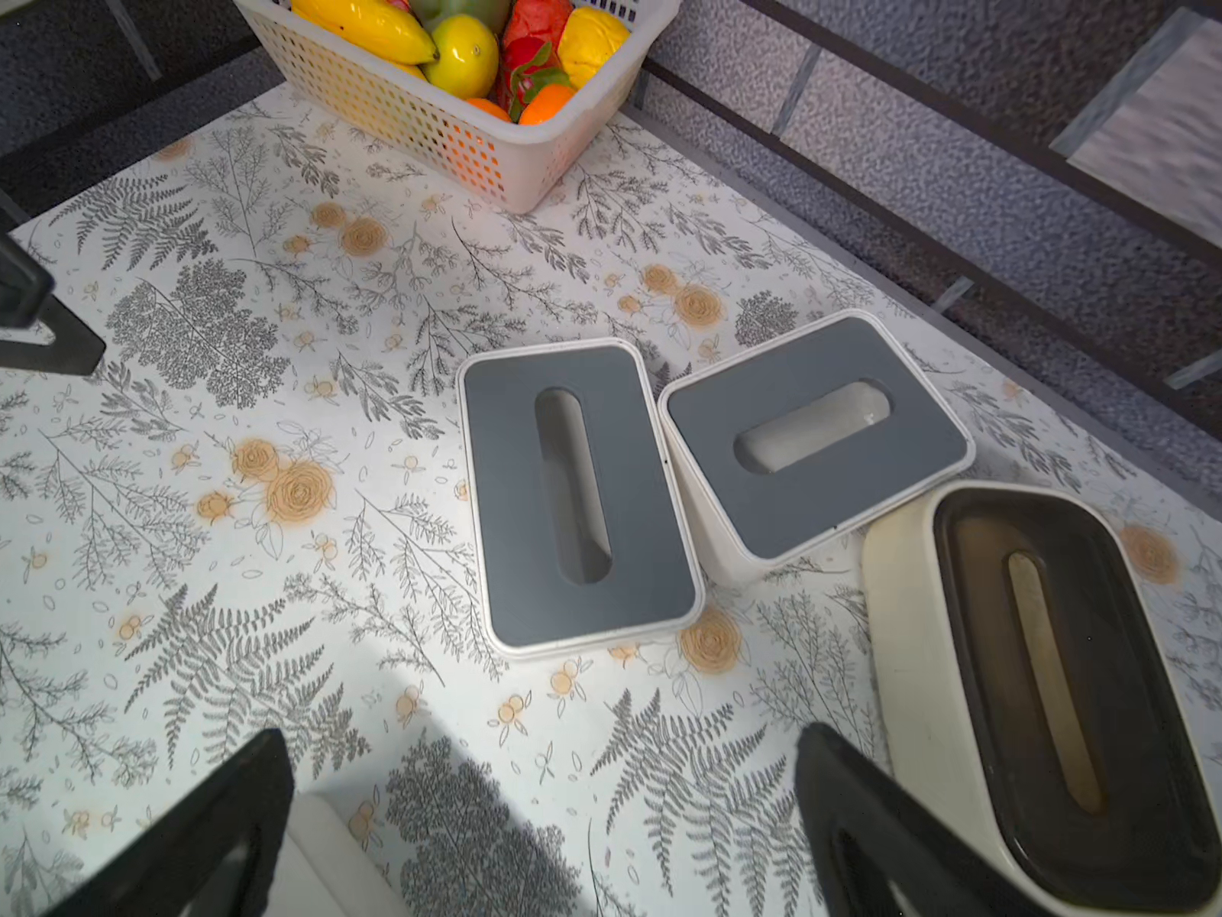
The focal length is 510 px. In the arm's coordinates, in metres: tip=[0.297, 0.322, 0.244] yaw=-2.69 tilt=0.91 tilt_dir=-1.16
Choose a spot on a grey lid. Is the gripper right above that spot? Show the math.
Grey lid: at (783, 507)
Spot straight below the gripper: (521, 733)
Offset right in the picture: about 0.154 m
Offset up in the picture: about 0.116 m
Picture right, in the arm's axes = (cos(yaw), sin(yaw)) = (cos(-2.69), sin(-2.69)) = (-0.900, -0.436)
Picture up, in the arm's axes = (-sin(yaw), cos(yaw)) = (0.436, -0.900)
Move = offset right * picture right + offset up * picture up = 0.154 * (-0.900, -0.436) + 0.116 * (0.436, -0.900) = (-0.088, -0.172) m
New position = tip + move = (0.297, 0.322) + (-0.088, -0.172) = (0.209, 0.150) m
Distance to move = sqrt((-0.088)^2 + (-0.172)^2) = 0.193 m
Lined up (within 0.02 m)? 0.193 >= 0.02, so no
